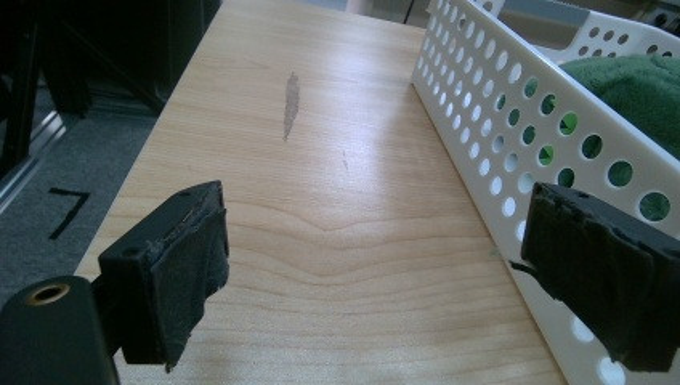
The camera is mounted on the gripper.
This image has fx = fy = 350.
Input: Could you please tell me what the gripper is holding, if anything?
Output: It doesn't appear to be holding anything.
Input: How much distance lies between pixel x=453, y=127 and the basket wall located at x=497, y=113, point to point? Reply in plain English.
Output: It comes to 4.8 centimeters.
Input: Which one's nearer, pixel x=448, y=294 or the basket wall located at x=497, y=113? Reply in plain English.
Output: That would be pixel x=448, y=294.
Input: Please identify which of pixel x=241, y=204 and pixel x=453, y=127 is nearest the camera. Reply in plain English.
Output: Pixel x=241, y=204.
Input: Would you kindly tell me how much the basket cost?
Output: I can't tell from the photo.
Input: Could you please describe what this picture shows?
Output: Two dark gripper fingers are held open over a light wood-grain surface, beside a white perforated basket with something green inside.
